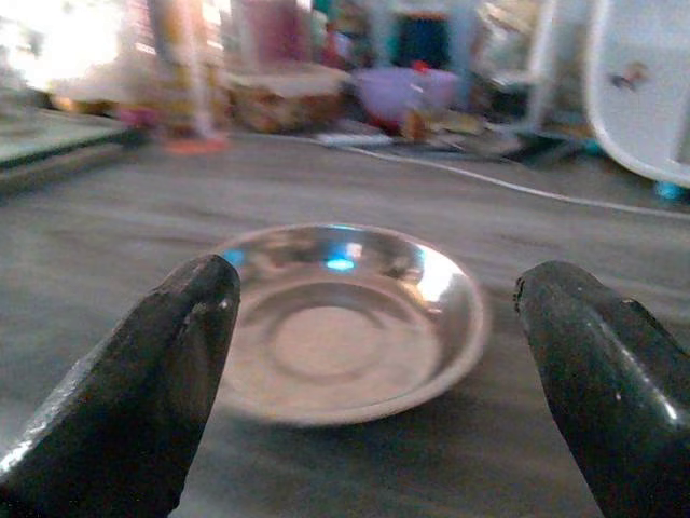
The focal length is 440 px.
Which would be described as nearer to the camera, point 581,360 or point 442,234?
point 581,360

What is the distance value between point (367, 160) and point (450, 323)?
28.6cm

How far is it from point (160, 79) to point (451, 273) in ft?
1.346

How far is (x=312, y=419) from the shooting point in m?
0.128

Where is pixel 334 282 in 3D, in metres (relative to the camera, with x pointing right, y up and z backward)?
(-0.007, -0.017, -0.240)

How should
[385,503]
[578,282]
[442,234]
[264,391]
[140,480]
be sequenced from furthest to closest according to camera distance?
[442,234] → [264,391] → [385,503] → [578,282] → [140,480]

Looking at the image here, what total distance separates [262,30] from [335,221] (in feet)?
1.167

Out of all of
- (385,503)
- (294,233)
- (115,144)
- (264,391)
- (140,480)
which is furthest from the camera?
(115,144)

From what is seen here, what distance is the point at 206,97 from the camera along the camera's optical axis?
0.479m

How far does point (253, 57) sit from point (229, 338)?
54.4 centimetres

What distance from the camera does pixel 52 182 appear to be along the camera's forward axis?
0.396 meters

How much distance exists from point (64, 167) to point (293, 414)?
1.317ft

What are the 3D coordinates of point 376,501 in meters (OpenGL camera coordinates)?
(0.009, -0.077, -0.135)

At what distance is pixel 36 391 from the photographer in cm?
17.5

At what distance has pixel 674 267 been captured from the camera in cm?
26.1

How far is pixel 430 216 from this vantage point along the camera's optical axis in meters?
0.329

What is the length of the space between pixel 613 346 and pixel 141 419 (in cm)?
6.9

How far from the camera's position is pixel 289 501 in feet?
0.442

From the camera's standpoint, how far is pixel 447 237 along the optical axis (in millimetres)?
296

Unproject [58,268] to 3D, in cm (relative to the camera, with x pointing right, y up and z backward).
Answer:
(-17.4, -1.0, -26.3)

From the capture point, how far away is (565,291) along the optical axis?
0.268 feet

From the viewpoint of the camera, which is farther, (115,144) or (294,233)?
(115,144)

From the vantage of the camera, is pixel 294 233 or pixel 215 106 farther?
pixel 215 106
